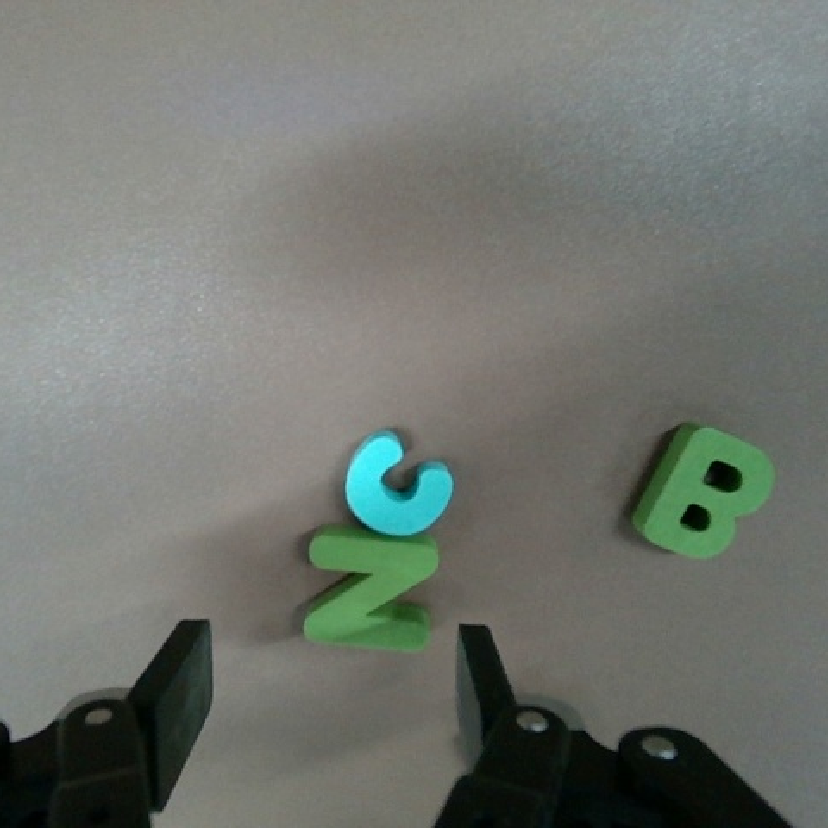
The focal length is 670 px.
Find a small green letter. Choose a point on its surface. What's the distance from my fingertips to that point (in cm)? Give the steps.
Where the fingertips would meet: at (332, 674), depth ≈ 16.4 cm
Small green letter: at (711, 478), depth ≈ 16.6 cm
Forward = object depth - fingertip depth = 16.6 - 16.4 = 0.2 cm
Right of the fingertips ≈ 9.5 cm
Down from the fingertips ≈ -4.8 cm
Distance = sqrt(forward^2 + right^2 + down^2) = sqrt(0.2^2 + 9.5^2 + (-4.8)^2) = 10.6 cm
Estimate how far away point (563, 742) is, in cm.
10.8
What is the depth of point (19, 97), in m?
0.148
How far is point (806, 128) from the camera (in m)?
0.151
